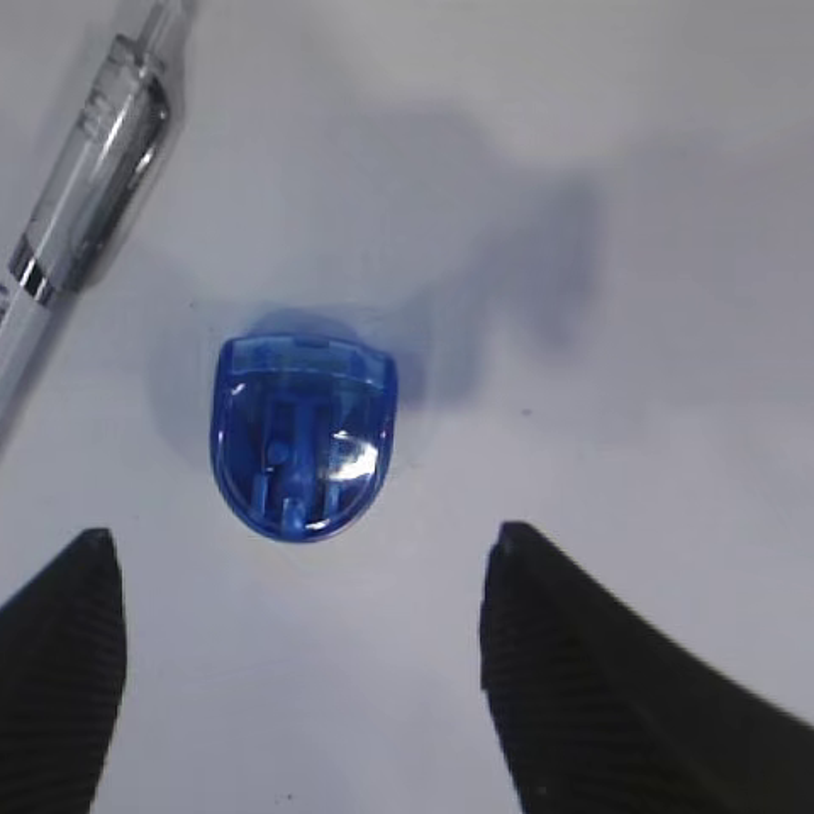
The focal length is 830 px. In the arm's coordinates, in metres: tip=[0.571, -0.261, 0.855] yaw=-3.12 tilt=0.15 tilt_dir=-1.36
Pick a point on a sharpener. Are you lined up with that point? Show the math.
Sharpener: pixel (302, 434)
Going straight down, the gripper lands at: (298, 441)
Offset right in the picture ≈ 0.001 m
Offset up in the picture ≈ 0.001 m
Picture right, in the arm's axes = (cos(yaw), sin(yaw)) = (cos(-3.12), sin(-3.12)) = (-1.000, -0.022)
Picture up, in the arm's axes = (-sin(yaw), cos(yaw)) = (0.022, -1.000)
Move = offset right * picture right + offset up * picture up = 0.001 * (-1.000, -0.022) + 0.001 * (0.022, -1.000) = (-0.001, -0.001) m
Goal = tip + move = (0.571, -0.261) + (-0.001, -0.001) = (0.570, -0.262) m
Length of the move = sqrt((-0.001)^2 + (-0.001)^2) = 0.001 m
Lined up (within 0.02 m)? 0.001 < 0.02, so yes
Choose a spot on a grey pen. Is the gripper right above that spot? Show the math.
Grey pen: pixel (33, 324)
Going straight down, the gripper lands at: (298, 441)
Offset right in the picture ≈ -0.054 m
Offset up in the picture ≈ 0.021 m
Picture right, in the arm's axes = (cos(yaw), sin(yaw)) = (cos(-3.12), sin(-3.12)) = (-1.000, -0.022)
Picture up, in the arm's axes = (-sin(yaw), cos(yaw)) = (0.022, -1.000)
Move = offset right * picture right + offset up * picture up = -0.054 * (-1.000, -0.022) + 0.021 * (0.022, -1.000) = (0.054, -0.020) m
Goal = tip + move = (0.571, -0.261) + (0.054, -0.020) = (0.625, -0.281) m
Length of the move = sqrt(0.054^2 + (-0.020)^2) = 0.058 m
Lined up (within 0.02 m)? 0.058 >= 0.02, so no
